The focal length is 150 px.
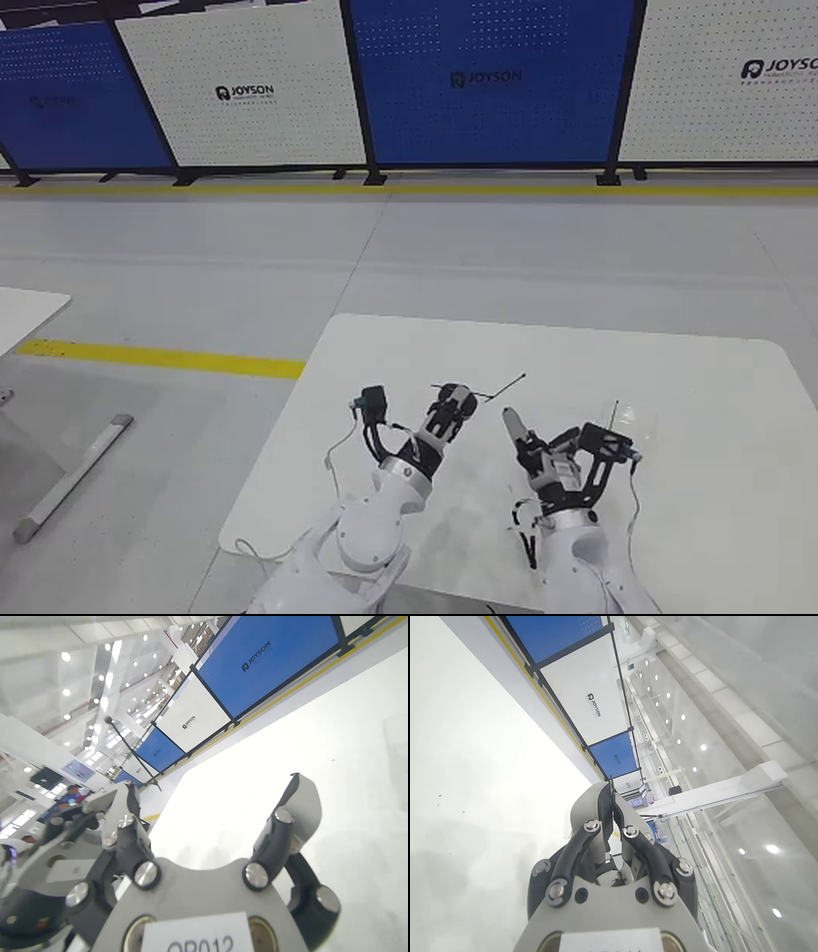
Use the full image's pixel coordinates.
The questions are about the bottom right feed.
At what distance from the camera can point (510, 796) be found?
25.6cm

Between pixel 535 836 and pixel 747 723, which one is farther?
pixel 747 723

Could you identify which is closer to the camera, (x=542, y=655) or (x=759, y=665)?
(x=542, y=655)

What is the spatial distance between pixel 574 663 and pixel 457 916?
7.617 ft

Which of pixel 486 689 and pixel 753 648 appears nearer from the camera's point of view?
pixel 486 689

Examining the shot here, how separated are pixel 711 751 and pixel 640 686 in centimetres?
481.0

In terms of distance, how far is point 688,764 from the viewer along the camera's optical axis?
17.532ft

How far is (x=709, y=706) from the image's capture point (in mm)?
4064

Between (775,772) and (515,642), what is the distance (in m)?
4.588

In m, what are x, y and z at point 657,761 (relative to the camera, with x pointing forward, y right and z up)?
(5.883, 1.864, 1.320)

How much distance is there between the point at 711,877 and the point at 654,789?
3522 millimetres

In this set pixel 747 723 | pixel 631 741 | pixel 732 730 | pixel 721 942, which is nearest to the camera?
pixel 631 741

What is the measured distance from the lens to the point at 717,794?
3739mm

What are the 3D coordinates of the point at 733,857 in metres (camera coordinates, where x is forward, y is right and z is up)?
(4.494, 3.822, -2.027)

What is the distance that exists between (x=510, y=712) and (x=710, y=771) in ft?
17.494

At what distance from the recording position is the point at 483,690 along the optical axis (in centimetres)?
26.0

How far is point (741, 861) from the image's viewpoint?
4206mm

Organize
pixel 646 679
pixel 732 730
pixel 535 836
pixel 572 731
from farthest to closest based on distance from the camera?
1. pixel 646 679
2. pixel 732 730
3. pixel 572 731
4. pixel 535 836

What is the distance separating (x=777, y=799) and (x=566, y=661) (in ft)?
15.721

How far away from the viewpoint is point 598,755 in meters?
2.884

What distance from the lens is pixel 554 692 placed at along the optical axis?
1.923 metres

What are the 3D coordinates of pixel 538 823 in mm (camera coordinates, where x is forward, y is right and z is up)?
(302, -157, -64)

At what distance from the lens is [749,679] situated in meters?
3.099
